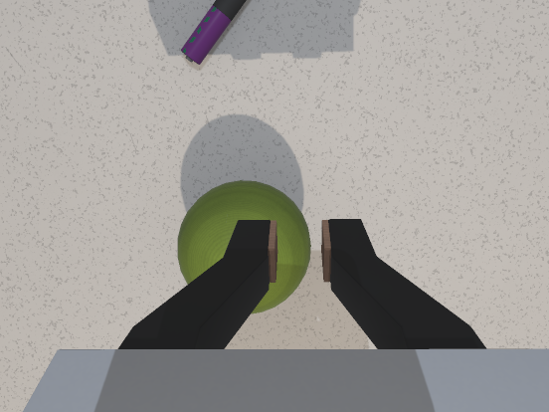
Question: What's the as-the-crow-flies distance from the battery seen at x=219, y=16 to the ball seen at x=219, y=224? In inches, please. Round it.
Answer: ~4 inches

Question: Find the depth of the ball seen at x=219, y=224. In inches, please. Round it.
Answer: Looks like 7 inches.

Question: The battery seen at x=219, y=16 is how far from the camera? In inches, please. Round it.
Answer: The camera is 8 inches from the battery seen at x=219, y=16.

